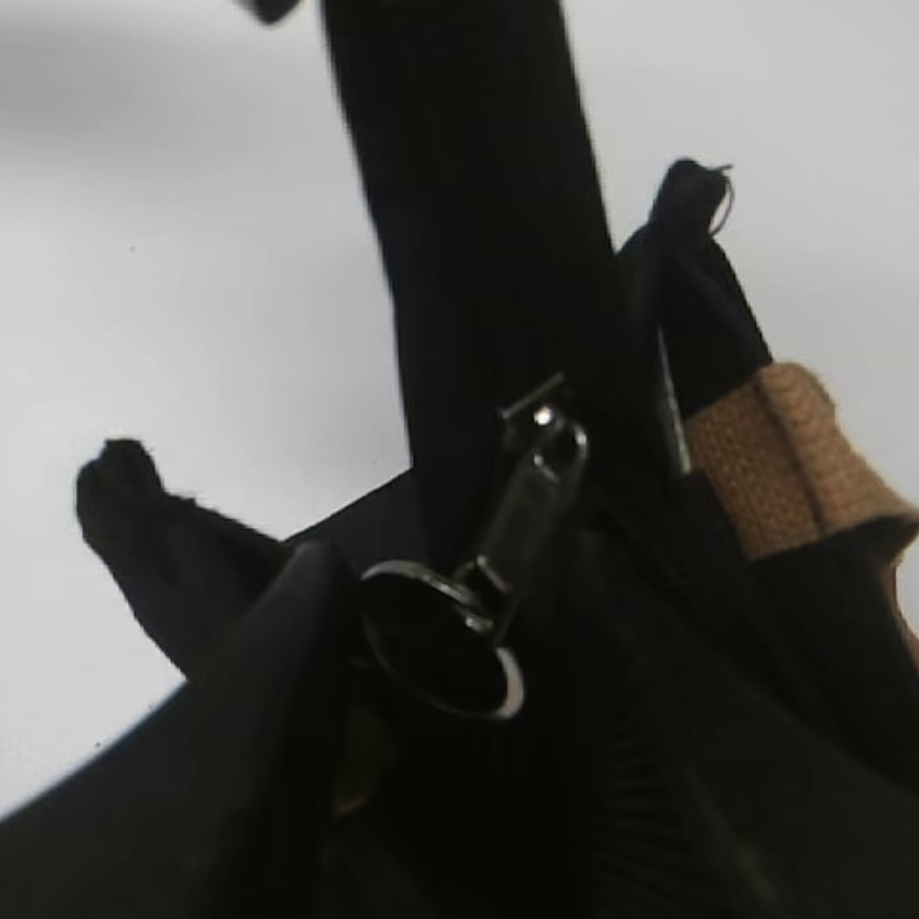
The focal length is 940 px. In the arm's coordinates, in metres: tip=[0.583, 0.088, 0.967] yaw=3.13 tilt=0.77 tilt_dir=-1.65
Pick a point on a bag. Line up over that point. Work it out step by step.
Bag: at (590, 671)
Going straight down, the gripper lands at: (456, 621)
Gap right in the image ≈ 0.012 m
Gap up in the image ≈ -0.008 m
Image right, in the arm's axes = (cos(yaw), sin(yaw)) = (cos(3.13), sin(3.13)) = (-1.000, 0.012)
Image up, in the arm's axes = (-sin(yaw), cos(yaw)) = (-0.012, -1.000)
Move = gap right × image right + gap up × image up = 0.012 × (-1.000, 0.012) + (-0.008) × (-0.012, -1.000) = (-0.012, 0.008) m
New position = tip + move = (0.583, 0.088) + (-0.012, 0.008) = (0.571, 0.096) m
Length of the move = √((-0.012)² + 0.008²) = 0.014 m
Lined up already (within 0.02 m)? 0.014 < 0.02, so yes
